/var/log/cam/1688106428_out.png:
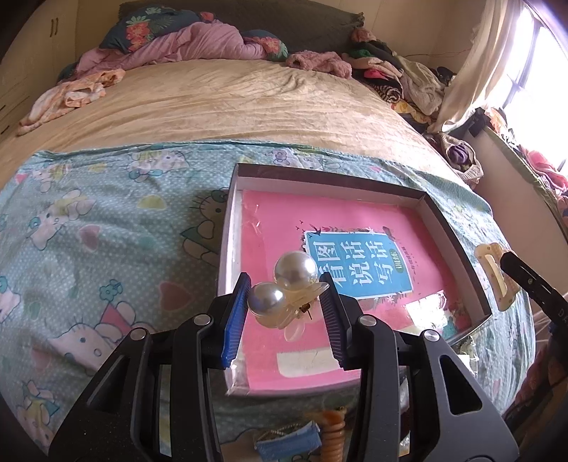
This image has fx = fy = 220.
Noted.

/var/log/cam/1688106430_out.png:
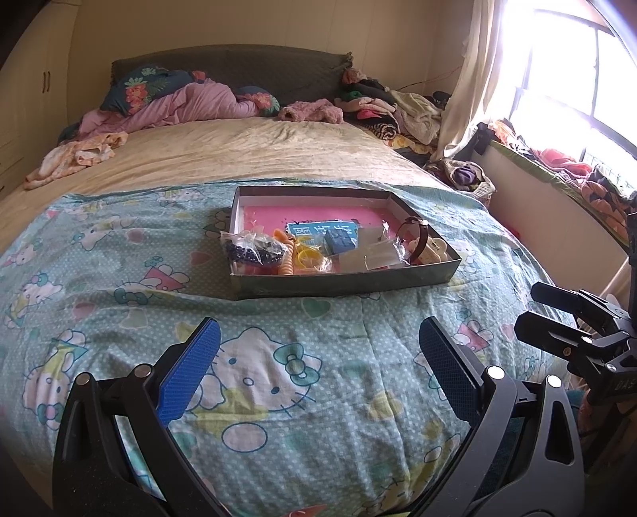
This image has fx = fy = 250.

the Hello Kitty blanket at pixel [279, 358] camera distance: 20.4 cm
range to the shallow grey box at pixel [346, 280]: 25.8 cm
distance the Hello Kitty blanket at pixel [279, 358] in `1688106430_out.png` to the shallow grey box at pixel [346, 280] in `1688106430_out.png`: 10.7 cm
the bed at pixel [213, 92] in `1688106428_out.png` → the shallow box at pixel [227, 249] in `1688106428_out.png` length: 52.6 cm
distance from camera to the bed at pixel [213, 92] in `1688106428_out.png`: 49.9 cm
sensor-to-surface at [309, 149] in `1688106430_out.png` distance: 79.1 cm
